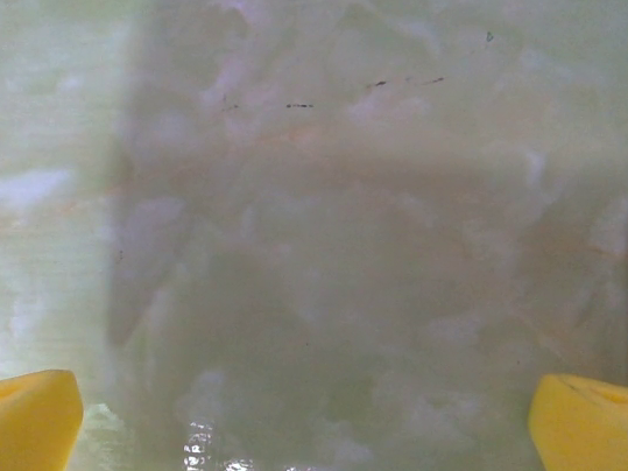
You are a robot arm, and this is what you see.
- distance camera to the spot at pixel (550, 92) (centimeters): 9.2
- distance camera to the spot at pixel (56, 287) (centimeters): 9.9
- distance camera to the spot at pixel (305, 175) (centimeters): 9.5
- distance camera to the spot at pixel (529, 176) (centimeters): 9.3
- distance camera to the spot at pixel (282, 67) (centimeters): 9.4
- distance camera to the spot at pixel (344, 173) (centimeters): 9.5
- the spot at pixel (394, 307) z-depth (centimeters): 9.6
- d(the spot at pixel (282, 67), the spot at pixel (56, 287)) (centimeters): 6.8
